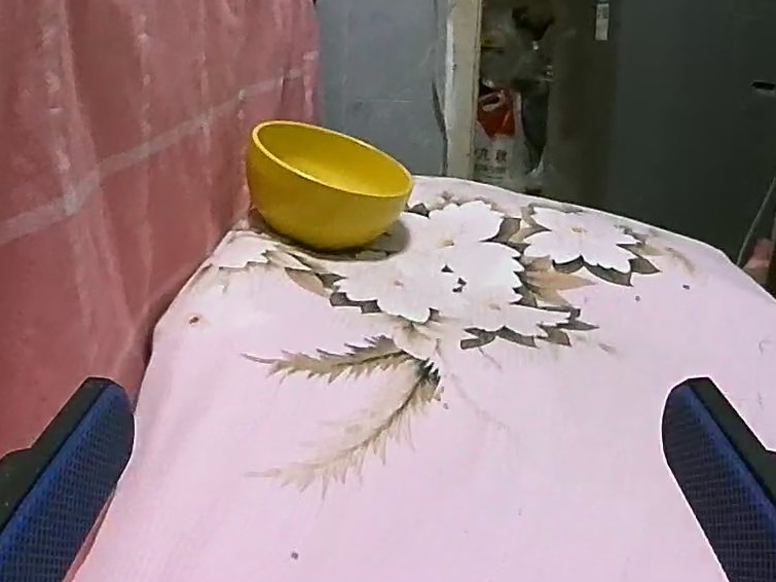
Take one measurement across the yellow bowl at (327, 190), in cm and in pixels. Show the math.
Real size ≈ 12.3 cm
Edges: (247, 163), (399, 214)
Size in pixels = √((399 − 247)² + (214 − 163)²) = 160 px
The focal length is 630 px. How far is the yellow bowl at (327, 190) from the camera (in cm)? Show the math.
Distance = focal length × real size ÷ size in pixels = 630 × 12.3 ÷ 160 = 48.4 cm
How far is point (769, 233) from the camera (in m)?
1.337
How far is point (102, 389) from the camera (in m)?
0.101
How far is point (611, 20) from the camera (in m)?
1.298
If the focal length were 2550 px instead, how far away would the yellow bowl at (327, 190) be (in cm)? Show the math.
Distance = focal length × real size ÷ size in pixels = 2550 × 12.3 ÷ 160 = 196.0 cm
